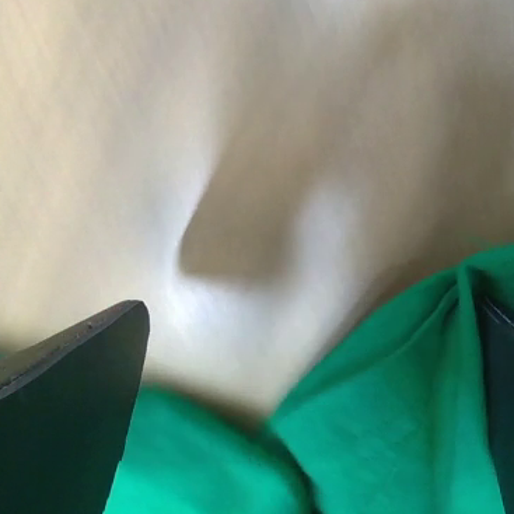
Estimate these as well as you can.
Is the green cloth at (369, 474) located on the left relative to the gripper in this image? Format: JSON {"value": false}
